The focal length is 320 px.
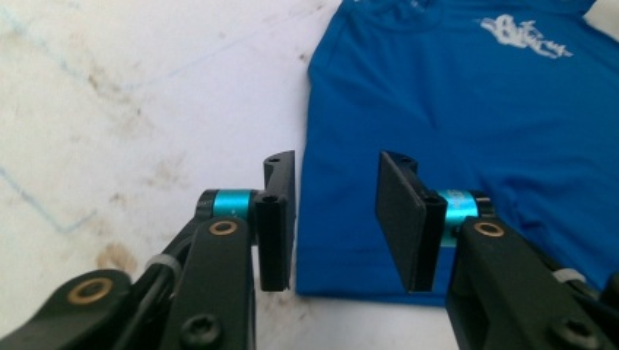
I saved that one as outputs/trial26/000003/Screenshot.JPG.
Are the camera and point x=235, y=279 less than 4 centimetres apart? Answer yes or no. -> no
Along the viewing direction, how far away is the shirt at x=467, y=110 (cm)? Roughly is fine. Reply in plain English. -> Relative to the camera, the shirt at x=467, y=110 sits at a depth of 22 centimetres.
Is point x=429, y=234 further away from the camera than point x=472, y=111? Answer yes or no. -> no
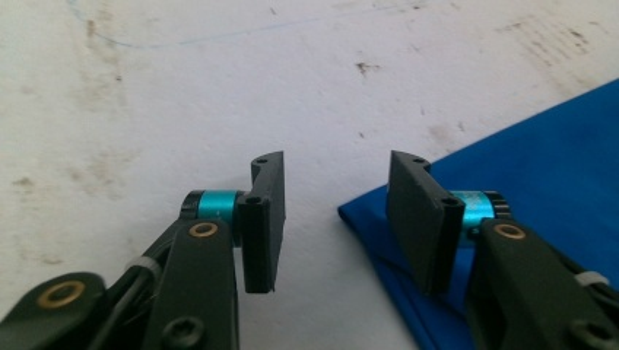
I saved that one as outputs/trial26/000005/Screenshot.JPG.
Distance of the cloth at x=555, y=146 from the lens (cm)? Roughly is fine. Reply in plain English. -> From the lens, the cloth at x=555, y=146 is about 16 centimetres away.
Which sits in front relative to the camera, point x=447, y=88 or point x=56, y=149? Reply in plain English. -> Depth-wise, of point x=447, y=88 and point x=56, y=149, the nearer is point x=56, y=149.
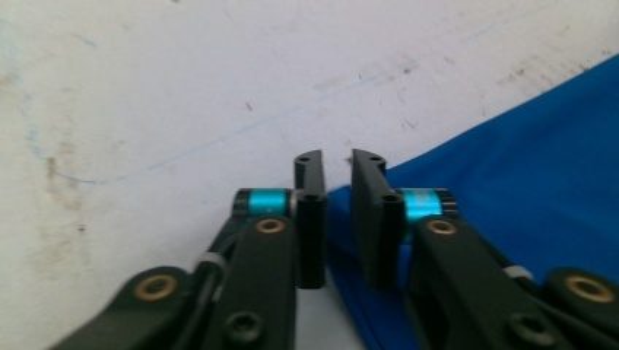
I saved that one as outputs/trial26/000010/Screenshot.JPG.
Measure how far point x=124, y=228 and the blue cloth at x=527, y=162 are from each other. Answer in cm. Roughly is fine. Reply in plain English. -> Measured in 3D, the distance from point x=124, y=228 to the blue cloth at x=527, y=162 is 18 centimetres.
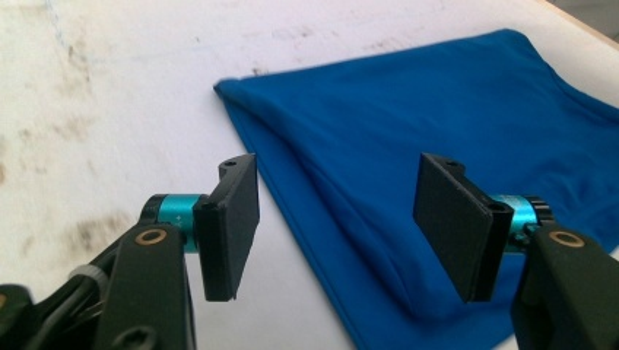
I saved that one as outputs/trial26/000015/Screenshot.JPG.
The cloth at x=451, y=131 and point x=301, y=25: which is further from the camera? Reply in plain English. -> When the cloth at x=451, y=131 and point x=301, y=25 are compared by camera distance, the farther is point x=301, y=25.
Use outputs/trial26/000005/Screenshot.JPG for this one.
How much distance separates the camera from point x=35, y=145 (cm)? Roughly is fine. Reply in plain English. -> Point x=35, y=145 has a depth from the camera of 11 centimetres.
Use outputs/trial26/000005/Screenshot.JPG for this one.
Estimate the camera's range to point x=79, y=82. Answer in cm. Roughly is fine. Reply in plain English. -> In camera coordinates, point x=79, y=82 has a depth of 13 centimetres.
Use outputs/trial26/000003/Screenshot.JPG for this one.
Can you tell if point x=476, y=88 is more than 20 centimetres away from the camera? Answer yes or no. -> yes
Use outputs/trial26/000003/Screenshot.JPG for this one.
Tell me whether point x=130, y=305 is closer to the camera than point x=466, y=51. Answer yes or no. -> yes
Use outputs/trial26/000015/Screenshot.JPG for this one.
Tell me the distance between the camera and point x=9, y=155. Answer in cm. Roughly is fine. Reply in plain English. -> The camera sees point x=9, y=155 at a depth of 16 centimetres.
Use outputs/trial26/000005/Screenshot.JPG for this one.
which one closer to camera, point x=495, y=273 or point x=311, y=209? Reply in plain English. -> Comparing how far point x=495, y=273 and point x=311, y=209 are from the camera, the nearer is point x=495, y=273.
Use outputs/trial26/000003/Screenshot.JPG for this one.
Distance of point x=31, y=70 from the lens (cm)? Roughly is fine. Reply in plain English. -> By my estimate, point x=31, y=70 is 17 centimetres from the camera.
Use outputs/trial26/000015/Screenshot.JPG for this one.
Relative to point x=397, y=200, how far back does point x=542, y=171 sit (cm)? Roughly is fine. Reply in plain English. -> The range offset of point x=542, y=171 beyond point x=397, y=200 is 4 centimetres.
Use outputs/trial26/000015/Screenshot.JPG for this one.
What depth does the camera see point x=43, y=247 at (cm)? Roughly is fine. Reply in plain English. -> The distance from the camera to point x=43, y=247 comes out to 14 centimetres.
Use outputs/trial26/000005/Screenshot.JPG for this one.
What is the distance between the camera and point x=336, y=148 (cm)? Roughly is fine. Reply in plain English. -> Point x=336, y=148 has a depth from the camera of 14 centimetres.
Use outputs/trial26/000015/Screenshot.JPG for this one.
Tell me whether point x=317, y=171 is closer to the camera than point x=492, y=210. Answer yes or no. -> no
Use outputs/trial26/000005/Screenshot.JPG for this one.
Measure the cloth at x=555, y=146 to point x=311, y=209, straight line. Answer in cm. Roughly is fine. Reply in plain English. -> The vector from the cloth at x=555, y=146 to point x=311, y=209 has a length of 13 centimetres.
